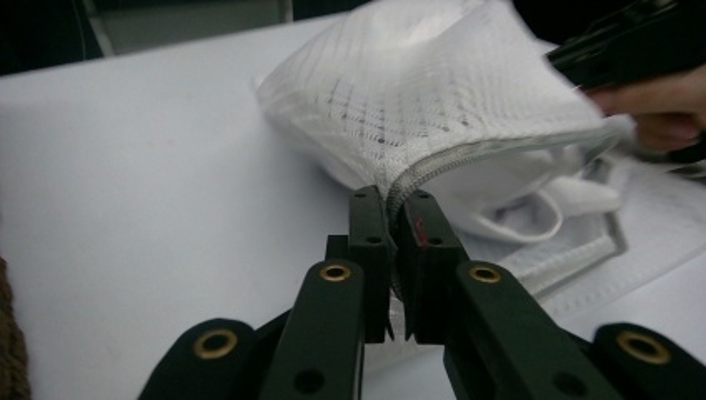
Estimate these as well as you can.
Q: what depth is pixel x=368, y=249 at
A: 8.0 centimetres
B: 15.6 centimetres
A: A
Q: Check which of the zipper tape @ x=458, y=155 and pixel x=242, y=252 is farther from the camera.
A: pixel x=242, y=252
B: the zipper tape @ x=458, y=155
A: A
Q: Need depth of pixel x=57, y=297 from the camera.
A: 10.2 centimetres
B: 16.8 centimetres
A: B
